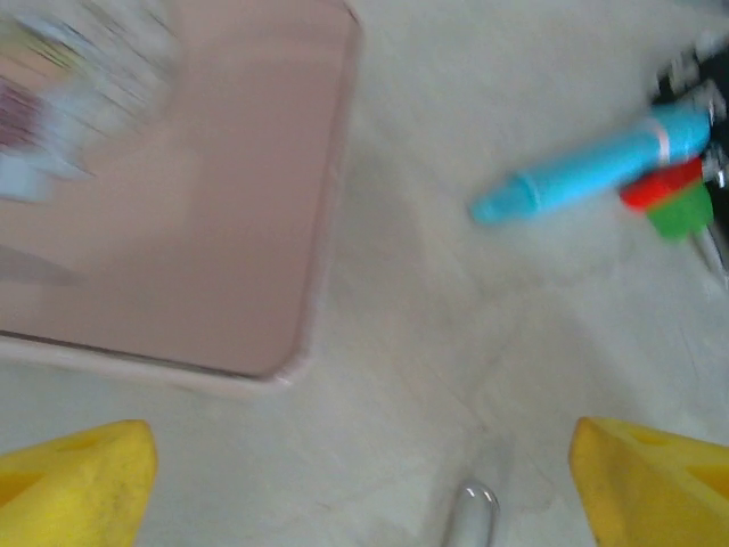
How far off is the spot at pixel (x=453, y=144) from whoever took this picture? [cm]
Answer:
31.6 centimetres
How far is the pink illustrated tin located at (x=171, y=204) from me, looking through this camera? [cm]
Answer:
14.9 centimetres
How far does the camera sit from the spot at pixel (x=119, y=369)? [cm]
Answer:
13.4 centimetres
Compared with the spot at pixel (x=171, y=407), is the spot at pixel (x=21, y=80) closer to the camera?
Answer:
yes
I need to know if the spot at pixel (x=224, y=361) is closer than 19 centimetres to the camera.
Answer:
yes
